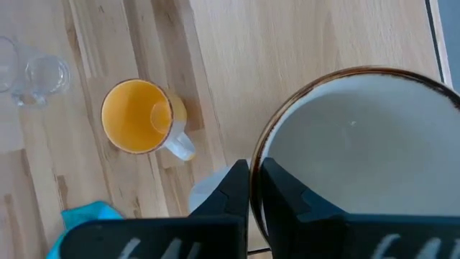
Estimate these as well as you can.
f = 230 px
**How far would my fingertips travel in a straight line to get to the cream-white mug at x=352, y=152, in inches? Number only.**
2.3

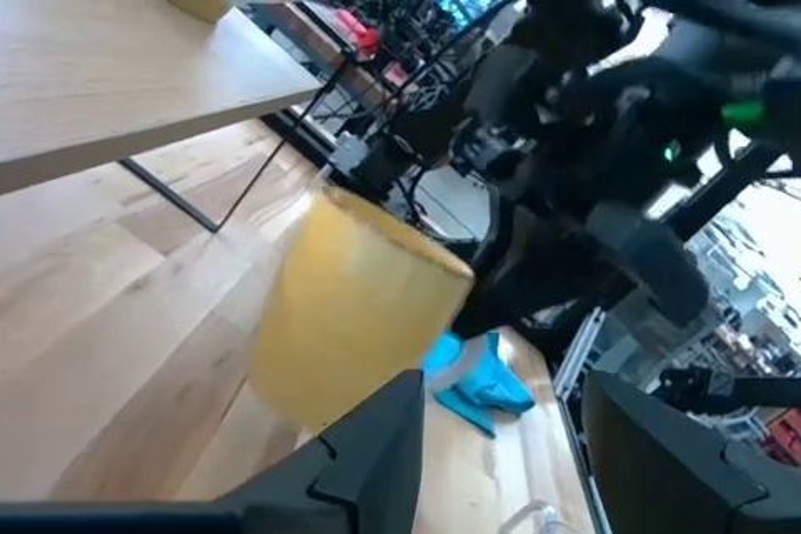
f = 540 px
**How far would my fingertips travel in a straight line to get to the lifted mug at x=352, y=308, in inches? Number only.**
5.2

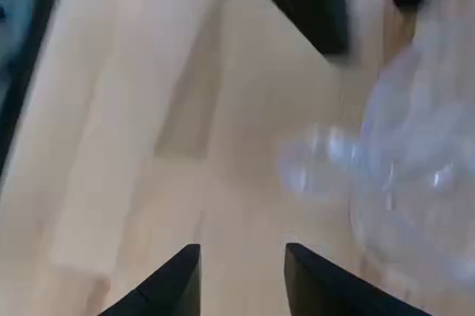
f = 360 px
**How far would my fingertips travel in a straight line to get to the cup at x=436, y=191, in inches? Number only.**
3.9

